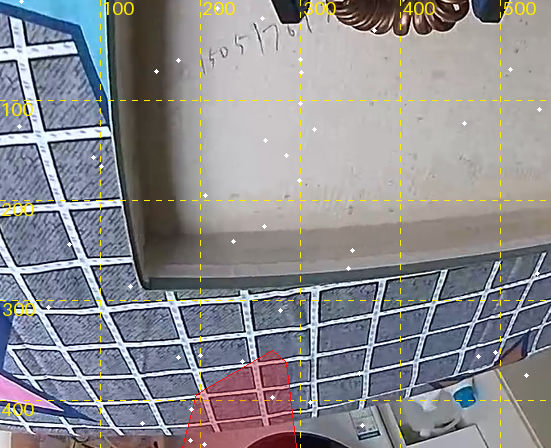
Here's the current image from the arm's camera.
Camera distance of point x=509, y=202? 0.273 meters
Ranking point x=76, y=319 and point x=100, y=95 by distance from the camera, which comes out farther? point x=76, y=319
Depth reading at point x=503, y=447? 1.194 meters
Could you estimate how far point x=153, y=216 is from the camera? 0.235 meters
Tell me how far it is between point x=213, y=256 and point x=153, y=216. 0.034 meters
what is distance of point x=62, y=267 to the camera 0.256 meters
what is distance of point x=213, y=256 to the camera 0.240 meters
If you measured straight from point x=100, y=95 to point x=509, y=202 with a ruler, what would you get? 0.231 meters
